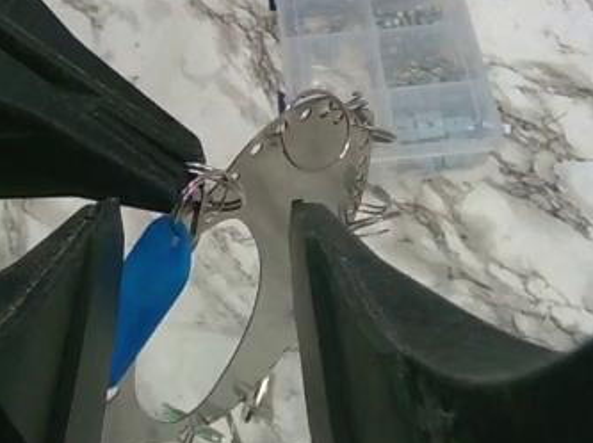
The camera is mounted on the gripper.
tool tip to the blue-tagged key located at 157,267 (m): 0.019
